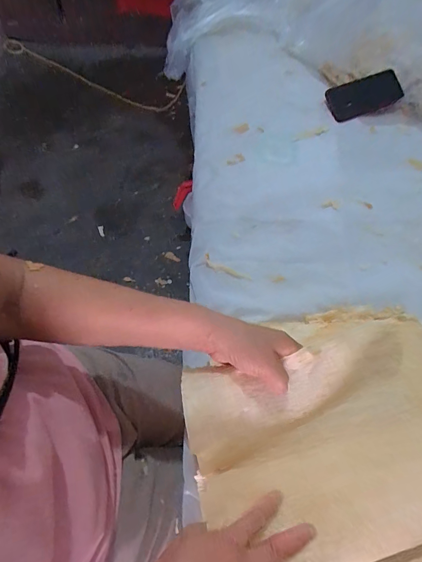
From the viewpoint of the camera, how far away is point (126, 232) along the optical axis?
4.205 feet

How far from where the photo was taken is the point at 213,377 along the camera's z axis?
0.380m

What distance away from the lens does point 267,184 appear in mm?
633

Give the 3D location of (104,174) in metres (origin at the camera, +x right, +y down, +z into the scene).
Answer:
(-0.384, -0.384, 1.242)

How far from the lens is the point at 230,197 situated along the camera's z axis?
618mm

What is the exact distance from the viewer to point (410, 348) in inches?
17.72

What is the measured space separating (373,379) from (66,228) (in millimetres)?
1163

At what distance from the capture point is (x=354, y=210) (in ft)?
2.055

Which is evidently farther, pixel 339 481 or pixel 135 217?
pixel 135 217

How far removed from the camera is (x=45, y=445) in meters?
0.313

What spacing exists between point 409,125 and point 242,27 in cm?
48.7

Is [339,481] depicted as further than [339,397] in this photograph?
No

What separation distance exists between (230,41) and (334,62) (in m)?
0.276

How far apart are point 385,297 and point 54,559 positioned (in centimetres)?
52.4

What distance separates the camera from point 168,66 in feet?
3.041

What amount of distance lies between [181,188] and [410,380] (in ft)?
2.925

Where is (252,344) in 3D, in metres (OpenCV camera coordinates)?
(0.043, 0.066, 0.360)

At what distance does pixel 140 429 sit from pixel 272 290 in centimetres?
28.7

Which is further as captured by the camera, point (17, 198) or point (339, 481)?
point (17, 198)

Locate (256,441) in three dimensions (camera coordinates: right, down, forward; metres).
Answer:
(0.050, 0.179, 0.383)

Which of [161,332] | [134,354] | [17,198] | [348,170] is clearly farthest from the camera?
[17,198]

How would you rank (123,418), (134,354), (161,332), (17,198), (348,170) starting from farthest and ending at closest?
(17,198), (348,170), (134,354), (123,418), (161,332)

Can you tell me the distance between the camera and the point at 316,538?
1.119ft
